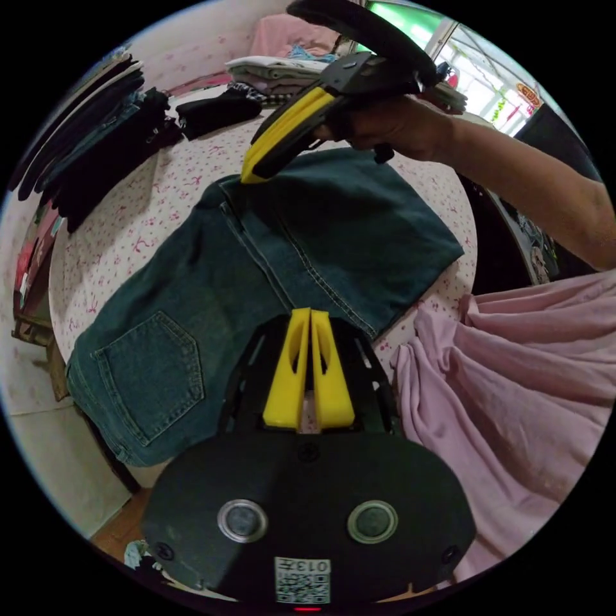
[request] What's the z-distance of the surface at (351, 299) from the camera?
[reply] approx. 20.0cm
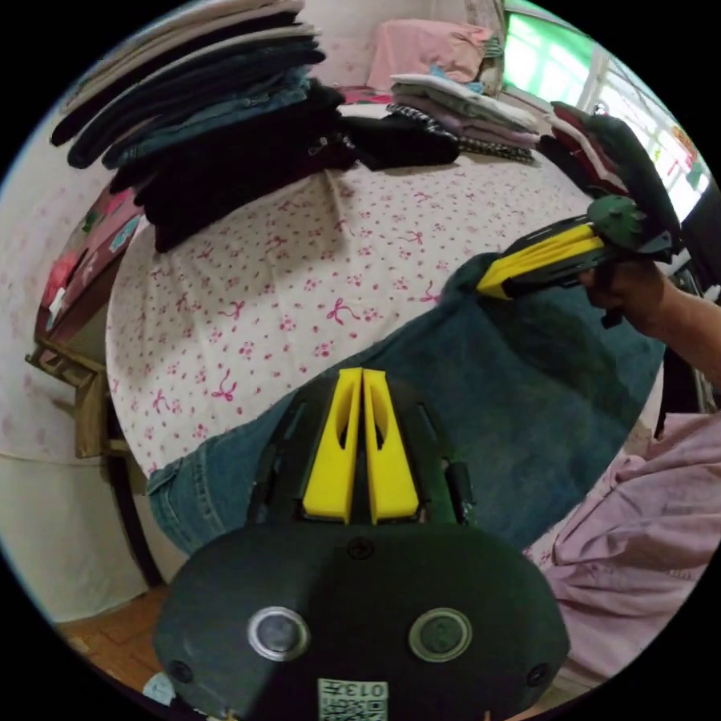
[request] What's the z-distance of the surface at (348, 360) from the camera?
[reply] approx. 20.0cm
